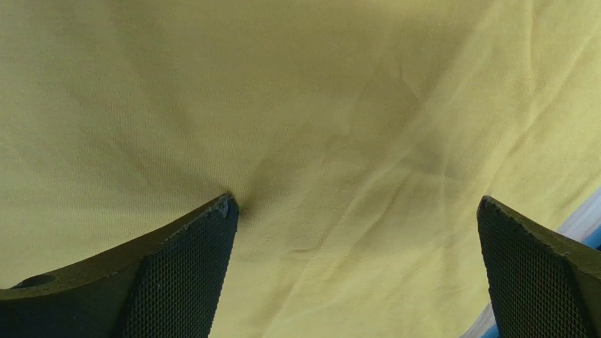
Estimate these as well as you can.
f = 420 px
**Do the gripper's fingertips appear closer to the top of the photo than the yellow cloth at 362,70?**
no

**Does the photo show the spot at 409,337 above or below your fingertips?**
below

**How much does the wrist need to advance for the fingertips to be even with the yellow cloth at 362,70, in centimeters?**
1.7 centimeters

